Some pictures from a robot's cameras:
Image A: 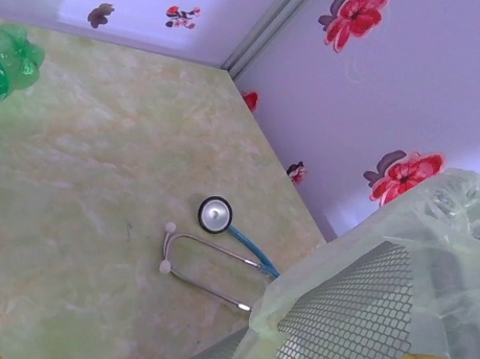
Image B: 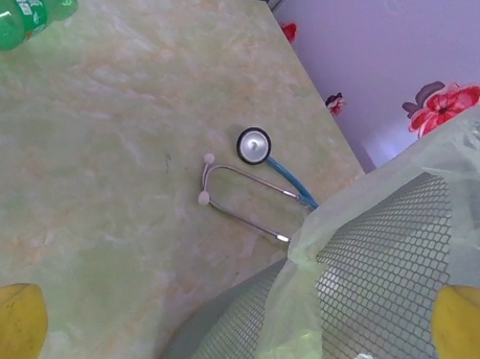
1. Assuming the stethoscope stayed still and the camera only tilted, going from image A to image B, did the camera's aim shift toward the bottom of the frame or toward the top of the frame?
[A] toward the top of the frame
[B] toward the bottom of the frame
B
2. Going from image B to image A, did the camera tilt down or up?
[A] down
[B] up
B
